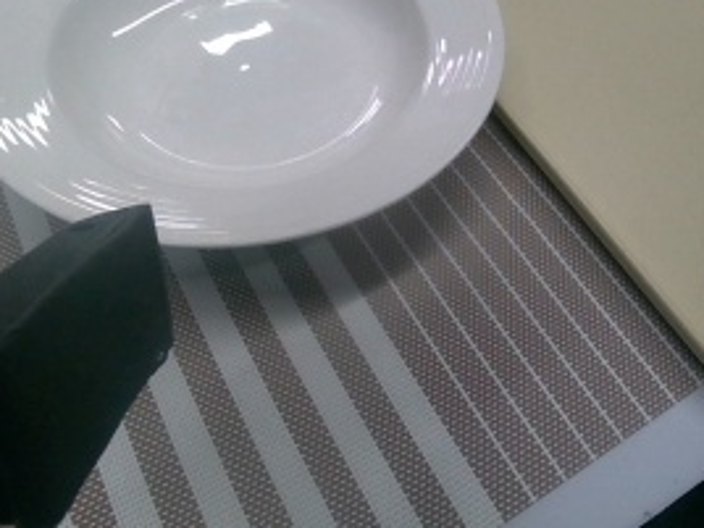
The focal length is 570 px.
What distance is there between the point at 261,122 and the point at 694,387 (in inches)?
7.90

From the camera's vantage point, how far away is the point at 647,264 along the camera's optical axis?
0.21 meters

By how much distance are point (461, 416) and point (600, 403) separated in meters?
0.05

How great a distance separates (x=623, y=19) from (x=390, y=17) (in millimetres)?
122

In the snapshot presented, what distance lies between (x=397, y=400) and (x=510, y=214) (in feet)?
0.30

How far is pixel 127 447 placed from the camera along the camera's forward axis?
19.1 centimetres

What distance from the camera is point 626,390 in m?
0.19

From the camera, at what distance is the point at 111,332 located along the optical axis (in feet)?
0.26

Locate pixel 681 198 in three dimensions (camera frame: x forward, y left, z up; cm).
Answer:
(22.9, -14.0, 2.8)

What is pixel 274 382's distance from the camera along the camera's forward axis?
200 millimetres

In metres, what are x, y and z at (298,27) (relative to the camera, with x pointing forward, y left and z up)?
(0.276, 0.025, 0.112)

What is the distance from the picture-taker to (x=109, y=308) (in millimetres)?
78

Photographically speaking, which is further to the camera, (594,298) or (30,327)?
(594,298)

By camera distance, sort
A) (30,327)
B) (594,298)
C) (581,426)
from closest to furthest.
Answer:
(30,327)
(581,426)
(594,298)

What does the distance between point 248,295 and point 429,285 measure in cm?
6.8

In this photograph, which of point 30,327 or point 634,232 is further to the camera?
point 634,232

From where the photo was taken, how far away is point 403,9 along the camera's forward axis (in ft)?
0.85

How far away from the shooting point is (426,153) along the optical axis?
0.21 metres

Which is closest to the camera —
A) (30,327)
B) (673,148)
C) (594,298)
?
(30,327)

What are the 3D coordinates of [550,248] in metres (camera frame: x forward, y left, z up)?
(0.222, -0.080, 0.006)

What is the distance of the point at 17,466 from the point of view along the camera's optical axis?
6.4 centimetres

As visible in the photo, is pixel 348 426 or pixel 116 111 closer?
pixel 348 426

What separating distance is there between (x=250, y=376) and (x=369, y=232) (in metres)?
0.07
